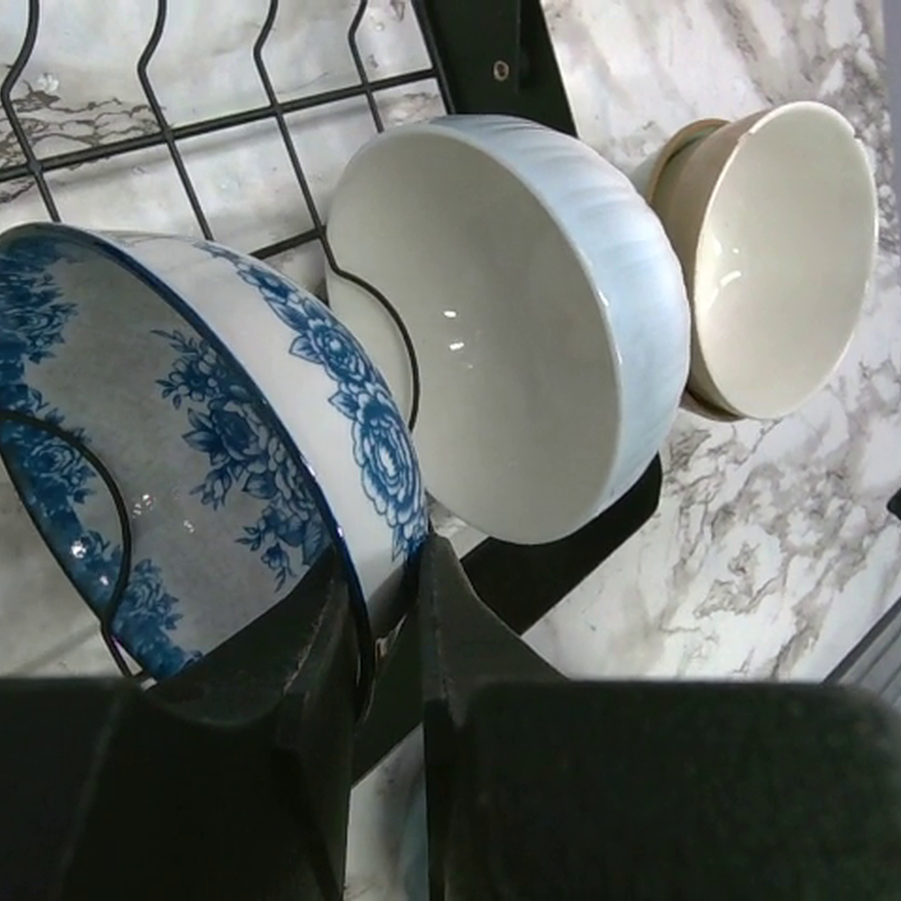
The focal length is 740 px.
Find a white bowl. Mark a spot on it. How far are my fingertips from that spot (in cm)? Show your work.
Where the fingertips would meet: at (391, 552), depth ~ 14.9 cm
White bowl: at (520, 258), depth ~ 17.2 cm
Forward = object depth - fingertip depth = 17.2 - 14.9 = 2.3 cm
Right of the fingertips ~ 2.9 cm
Down from the fingertips ~ -6.6 cm
Total distance = sqrt(forward**2 + right**2 + down**2) = sqrt(2.3**2 + 2.9**2 + (-6.6)**2) = 7.6 cm
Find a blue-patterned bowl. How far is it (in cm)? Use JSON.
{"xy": [244, 427], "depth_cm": 17.5}
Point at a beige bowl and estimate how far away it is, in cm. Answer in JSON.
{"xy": [763, 198], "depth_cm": 30.5}
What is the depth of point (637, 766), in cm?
3.1
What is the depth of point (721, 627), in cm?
42.3
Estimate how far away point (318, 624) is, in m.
0.10
